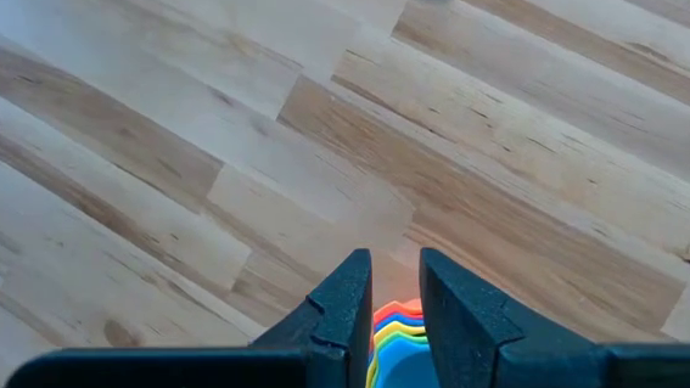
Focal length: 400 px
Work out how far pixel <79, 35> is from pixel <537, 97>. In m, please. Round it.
0.35 m
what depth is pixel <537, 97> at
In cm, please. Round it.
26 cm
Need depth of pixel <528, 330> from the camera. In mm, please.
61 mm
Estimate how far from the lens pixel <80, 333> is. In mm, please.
306 mm
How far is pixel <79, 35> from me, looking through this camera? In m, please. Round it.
0.32 m
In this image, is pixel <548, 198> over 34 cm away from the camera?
Nope
